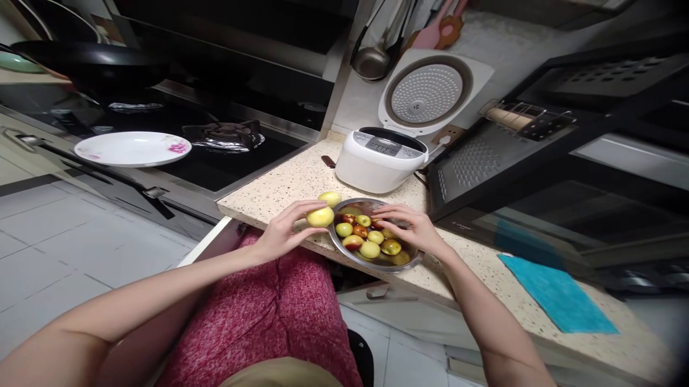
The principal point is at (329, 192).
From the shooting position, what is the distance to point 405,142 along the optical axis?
20.72 inches

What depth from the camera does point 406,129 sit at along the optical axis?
571mm

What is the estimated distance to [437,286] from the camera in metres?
0.325

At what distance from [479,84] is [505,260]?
22.96 inches

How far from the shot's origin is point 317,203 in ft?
0.913

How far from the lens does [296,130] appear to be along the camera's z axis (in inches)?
31.55

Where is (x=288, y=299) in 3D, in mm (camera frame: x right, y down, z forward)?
(-106, 367, 435)

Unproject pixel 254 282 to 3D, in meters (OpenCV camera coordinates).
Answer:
(-0.186, 0.297, 0.420)

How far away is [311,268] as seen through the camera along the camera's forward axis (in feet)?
1.537

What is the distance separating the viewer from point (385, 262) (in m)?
0.335

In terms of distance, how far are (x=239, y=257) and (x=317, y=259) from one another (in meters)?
0.287

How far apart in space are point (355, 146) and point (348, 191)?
172 millimetres

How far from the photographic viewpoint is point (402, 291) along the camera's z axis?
1.439 feet

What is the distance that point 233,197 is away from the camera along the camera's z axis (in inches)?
15.04

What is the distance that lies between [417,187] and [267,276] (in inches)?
24.33

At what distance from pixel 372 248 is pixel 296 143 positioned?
0.631 m

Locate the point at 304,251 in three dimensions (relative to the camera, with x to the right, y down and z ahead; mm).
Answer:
(-75, 234, 502)

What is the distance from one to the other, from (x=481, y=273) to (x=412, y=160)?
372 millimetres
